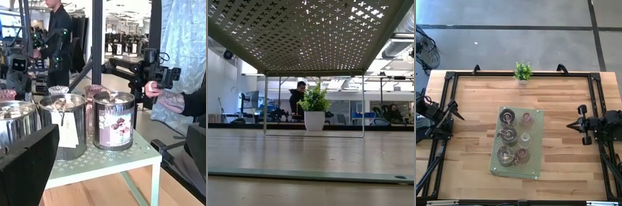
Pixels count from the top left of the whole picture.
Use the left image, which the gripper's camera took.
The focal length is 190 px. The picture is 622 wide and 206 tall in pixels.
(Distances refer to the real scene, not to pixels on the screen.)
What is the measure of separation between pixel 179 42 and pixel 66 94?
2.775m

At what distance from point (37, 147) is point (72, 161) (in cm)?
24.0

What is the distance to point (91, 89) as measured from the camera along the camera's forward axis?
39.7cm

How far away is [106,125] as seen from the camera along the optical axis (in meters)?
0.323

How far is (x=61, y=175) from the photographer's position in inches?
10.89

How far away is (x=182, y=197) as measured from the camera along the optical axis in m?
0.418

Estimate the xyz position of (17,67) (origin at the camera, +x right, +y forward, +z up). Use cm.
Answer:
(-27.5, 60.7, 11.6)

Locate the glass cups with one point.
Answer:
(94, 90)

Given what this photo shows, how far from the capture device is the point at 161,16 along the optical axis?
2748 millimetres

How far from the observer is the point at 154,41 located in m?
2.848

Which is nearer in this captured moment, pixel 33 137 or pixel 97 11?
pixel 33 137

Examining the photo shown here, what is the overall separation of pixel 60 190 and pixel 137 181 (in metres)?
0.192

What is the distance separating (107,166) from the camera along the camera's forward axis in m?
0.300

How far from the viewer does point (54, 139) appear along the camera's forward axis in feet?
0.320

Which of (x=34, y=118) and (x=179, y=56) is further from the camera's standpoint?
(x=179, y=56)

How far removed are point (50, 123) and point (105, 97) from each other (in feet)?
0.373

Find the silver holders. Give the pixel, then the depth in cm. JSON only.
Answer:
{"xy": [64, 120], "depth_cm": 27.5}

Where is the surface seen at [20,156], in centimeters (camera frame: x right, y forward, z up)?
(-3.0, 6.8, -2.0)

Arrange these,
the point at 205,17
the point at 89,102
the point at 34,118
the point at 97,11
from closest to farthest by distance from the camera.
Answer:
the point at 34,118 < the point at 89,102 < the point at 97,11 < the point at 205,17
